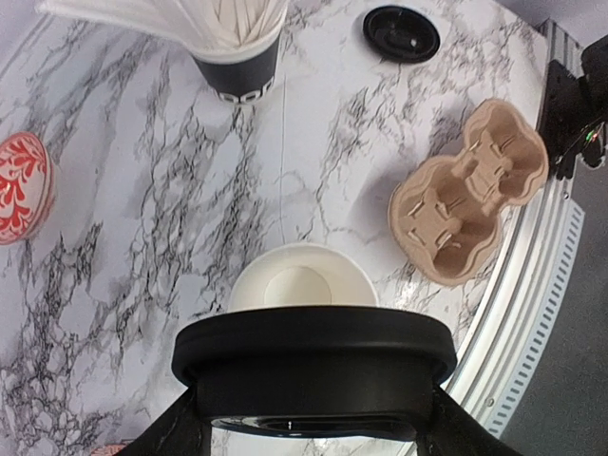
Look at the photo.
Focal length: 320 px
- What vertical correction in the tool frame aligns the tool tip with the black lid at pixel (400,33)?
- up: 170 mm
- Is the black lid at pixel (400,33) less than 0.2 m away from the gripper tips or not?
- no
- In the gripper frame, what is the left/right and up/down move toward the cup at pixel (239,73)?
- left: 57 mm, up: 108 mm
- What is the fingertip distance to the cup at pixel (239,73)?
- 232 mm
